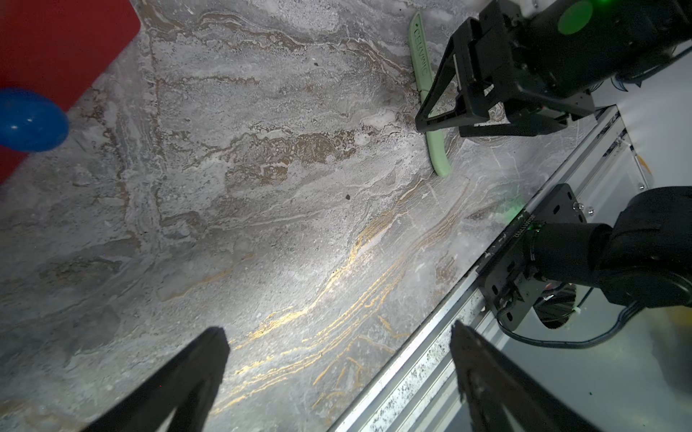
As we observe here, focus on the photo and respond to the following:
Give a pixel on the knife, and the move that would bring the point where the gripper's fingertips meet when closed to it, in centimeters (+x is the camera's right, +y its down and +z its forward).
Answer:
[438, 153], offset (10.4, -10.1, 16.1)

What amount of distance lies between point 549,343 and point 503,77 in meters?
0.272

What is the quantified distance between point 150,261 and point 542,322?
403mm

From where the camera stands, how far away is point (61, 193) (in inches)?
6.15

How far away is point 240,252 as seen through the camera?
0.190m

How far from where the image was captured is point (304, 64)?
0.217 m

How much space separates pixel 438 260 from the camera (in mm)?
253

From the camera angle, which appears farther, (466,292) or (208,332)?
(466,292)

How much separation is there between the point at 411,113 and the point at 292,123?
12.5 centimetres

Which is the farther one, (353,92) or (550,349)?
(550,349)

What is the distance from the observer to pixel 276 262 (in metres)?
0.198

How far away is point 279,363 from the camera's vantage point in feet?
0.638

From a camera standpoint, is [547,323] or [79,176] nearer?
[79,176]

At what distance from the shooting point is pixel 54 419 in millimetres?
149

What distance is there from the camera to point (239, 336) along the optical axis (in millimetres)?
186

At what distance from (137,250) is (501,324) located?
343mm

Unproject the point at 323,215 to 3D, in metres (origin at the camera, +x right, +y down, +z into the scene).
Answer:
(-0.015, 0.009, 0.214)

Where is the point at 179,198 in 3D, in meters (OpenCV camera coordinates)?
(-0.119, -0.004, 0.178)
